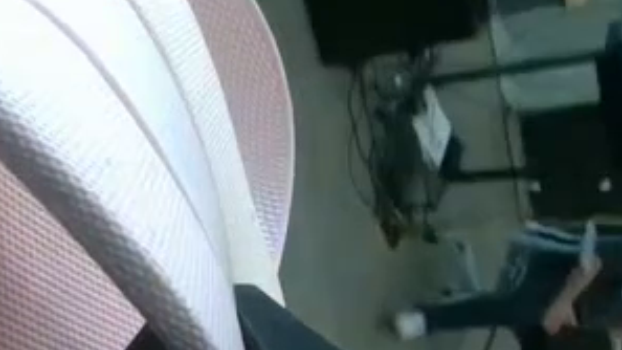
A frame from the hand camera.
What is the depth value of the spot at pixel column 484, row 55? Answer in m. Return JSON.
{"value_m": 3.67}
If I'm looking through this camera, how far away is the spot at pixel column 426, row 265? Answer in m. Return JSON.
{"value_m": 3.71}
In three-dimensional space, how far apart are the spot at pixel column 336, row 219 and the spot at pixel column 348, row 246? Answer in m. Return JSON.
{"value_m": 0.15}
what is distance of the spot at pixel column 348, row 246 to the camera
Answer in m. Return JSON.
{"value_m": 2.90}
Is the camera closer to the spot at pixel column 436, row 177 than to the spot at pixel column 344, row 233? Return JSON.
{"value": false}
